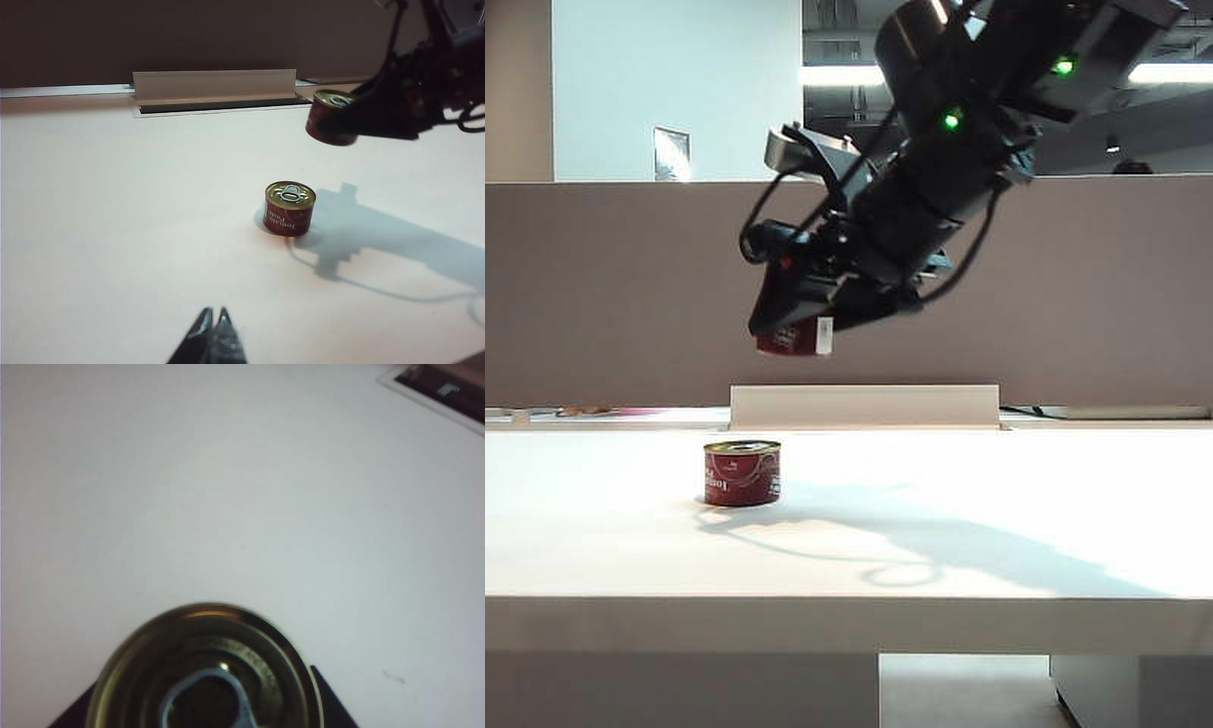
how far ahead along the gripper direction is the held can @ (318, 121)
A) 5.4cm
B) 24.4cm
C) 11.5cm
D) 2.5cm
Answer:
B) 24.4cm
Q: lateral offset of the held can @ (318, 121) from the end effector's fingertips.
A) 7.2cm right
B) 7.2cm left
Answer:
A) 7.2cm right
